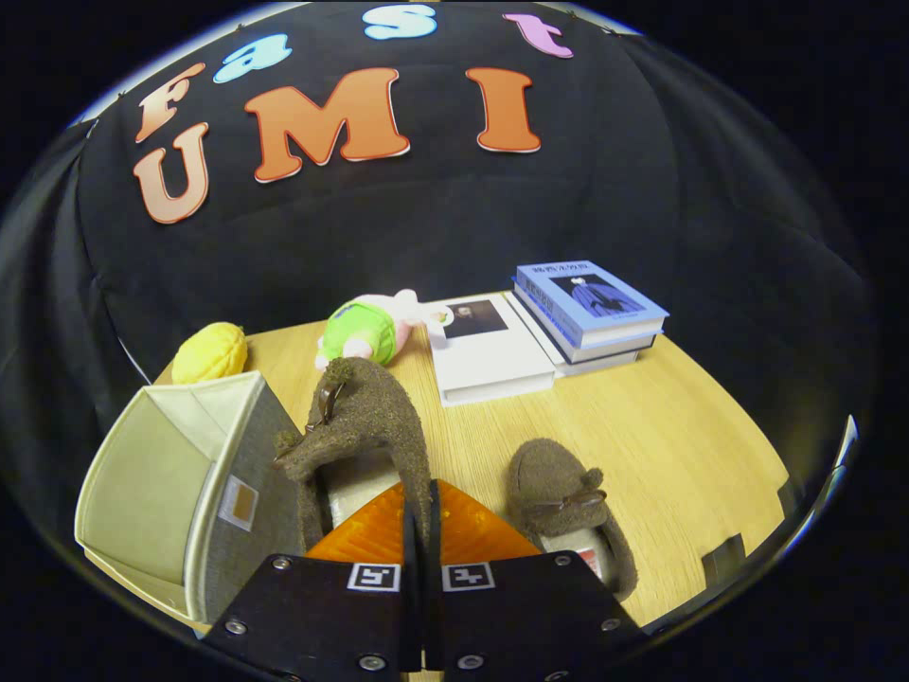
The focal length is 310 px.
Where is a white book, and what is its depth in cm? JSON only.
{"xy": [492, 363], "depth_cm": 41.7}
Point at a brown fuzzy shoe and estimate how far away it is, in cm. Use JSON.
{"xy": [555, 495], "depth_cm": 20.5}
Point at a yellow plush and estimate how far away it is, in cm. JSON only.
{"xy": [210, 358], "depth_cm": 44.8}
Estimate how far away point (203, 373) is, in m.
0.436
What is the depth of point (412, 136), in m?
0.514
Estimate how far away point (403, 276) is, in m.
0.733
